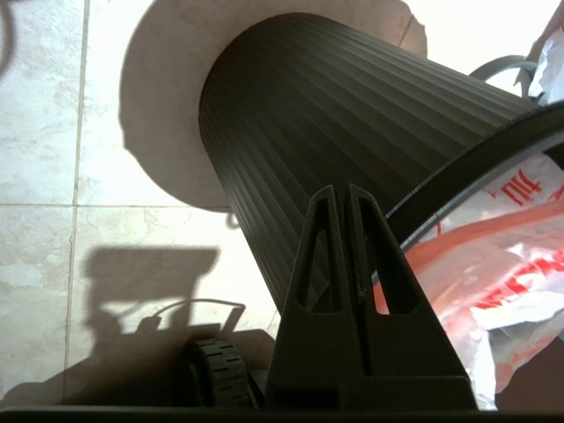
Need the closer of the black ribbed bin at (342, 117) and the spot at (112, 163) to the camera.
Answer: the black ribbed bin at (342, 117)
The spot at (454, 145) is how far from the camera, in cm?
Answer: 15.3 cm
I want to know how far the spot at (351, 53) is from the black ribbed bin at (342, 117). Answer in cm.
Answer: 7.0 cm
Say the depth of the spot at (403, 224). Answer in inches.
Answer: 5.5 in
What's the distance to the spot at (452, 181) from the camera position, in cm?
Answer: 14.2 cm
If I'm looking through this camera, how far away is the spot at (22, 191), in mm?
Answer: 351 mm
